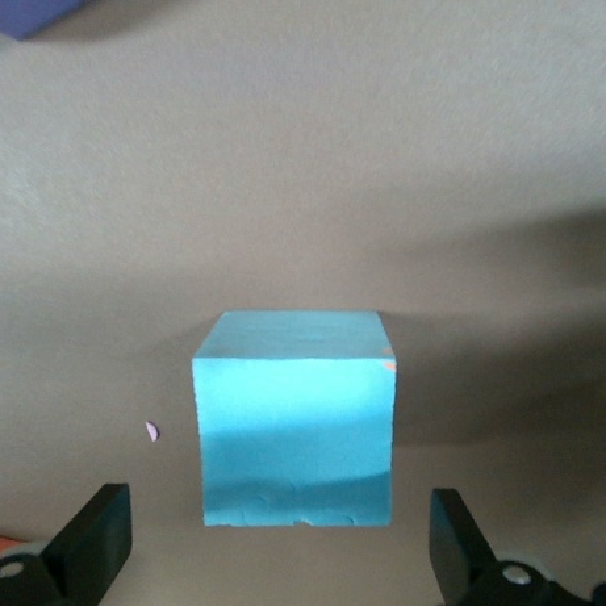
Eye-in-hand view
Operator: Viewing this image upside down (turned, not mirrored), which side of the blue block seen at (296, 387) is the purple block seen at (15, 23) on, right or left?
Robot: right
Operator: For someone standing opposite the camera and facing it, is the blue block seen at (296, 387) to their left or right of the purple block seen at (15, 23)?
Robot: left
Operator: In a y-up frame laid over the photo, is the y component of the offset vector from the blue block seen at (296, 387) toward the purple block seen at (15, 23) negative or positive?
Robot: positive
